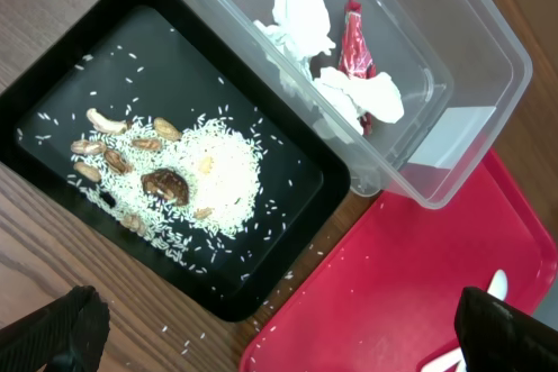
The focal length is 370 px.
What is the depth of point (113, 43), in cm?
31.5
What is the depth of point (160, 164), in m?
0.331
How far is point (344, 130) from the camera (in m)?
0.289
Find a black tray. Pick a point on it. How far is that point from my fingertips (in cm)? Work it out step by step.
Where the fingertips would meet: at (278, 305), depth ≈ 9.5 cm
Black tray: at (195, 79), depth ≈ 33.9 cm
Ahead = object depth − fingertip depth = 33.9 − 9.5 = 24.4 cm
Right of the fingertips ≈ -8.0 cm
Down from the fingertips ≈ -12.4 cm
Total distance = √(ahead² + right² + down²) = √(24.4² + (-8.0)² + (-12.4)²) = 28.5 cm
